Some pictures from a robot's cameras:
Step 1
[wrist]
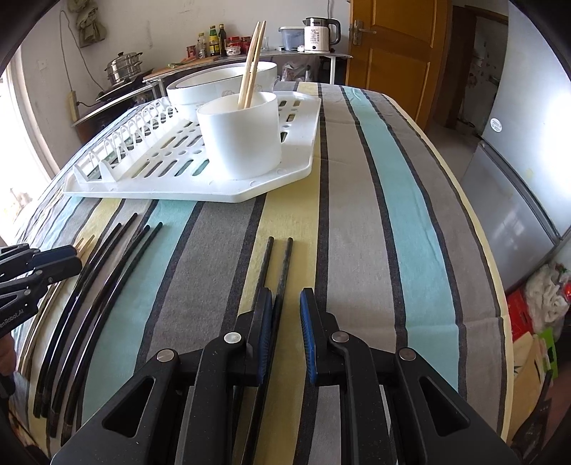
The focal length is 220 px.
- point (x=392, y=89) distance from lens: 1135 millimetres
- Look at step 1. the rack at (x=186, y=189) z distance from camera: 174 millimetres
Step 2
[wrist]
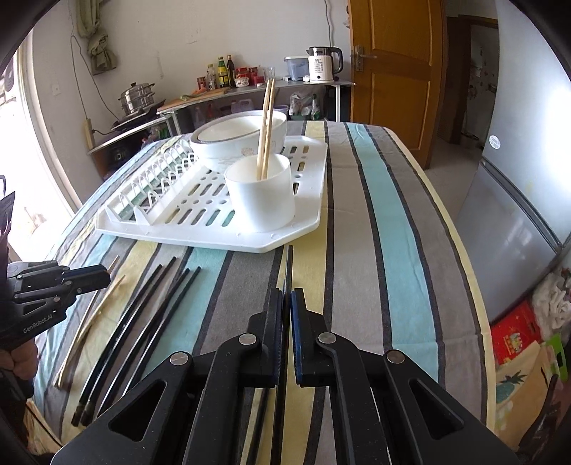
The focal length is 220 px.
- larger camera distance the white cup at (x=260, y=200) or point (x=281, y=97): point (x=281, y=97)
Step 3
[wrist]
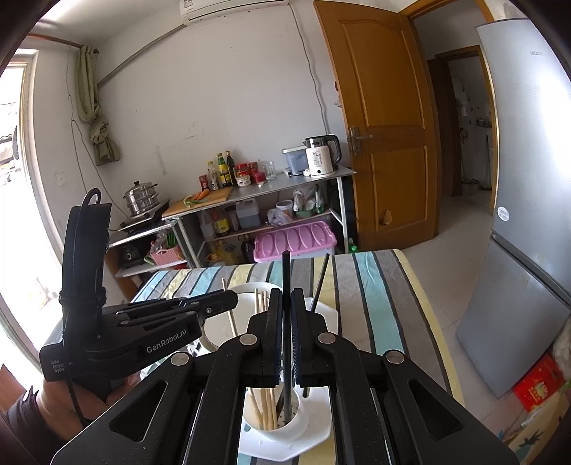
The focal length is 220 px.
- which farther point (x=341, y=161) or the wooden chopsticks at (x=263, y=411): point (x=341, y=161)
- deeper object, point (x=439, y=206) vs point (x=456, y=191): point (x=456, y=191)
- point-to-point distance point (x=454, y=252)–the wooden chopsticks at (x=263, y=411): 1886 millimetres
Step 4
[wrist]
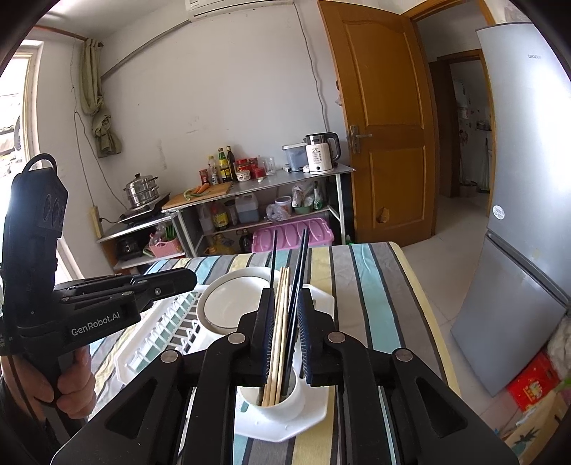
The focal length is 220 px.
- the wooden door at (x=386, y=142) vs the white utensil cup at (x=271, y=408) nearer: the white utensil cup
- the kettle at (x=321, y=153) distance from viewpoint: 1186 millimetres
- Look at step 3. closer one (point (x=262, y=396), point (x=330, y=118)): point (x=262, y=396)
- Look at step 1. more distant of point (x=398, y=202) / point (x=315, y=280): point (x=398, y=202)
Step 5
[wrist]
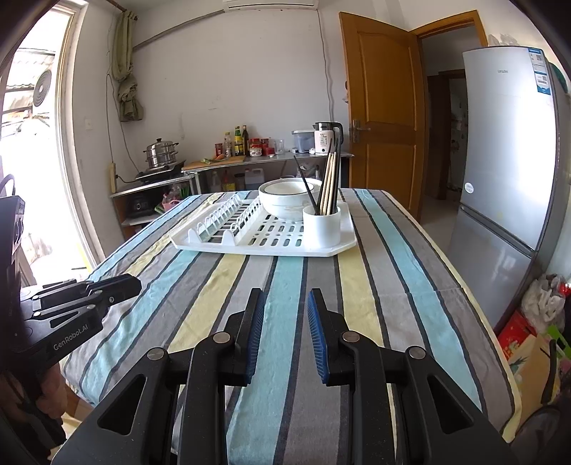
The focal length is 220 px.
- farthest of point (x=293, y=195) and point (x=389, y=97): point (x=389, y=97)
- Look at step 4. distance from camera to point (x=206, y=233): 1601 millimetres
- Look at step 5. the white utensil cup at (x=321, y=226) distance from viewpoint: 366 millimetres
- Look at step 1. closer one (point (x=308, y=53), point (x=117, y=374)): point (x=117, y=374)
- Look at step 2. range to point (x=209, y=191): 313 millimetres
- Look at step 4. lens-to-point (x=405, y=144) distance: 1282 millimetres
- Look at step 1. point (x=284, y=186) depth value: 189 millimetres
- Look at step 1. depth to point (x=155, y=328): 115 millimetres
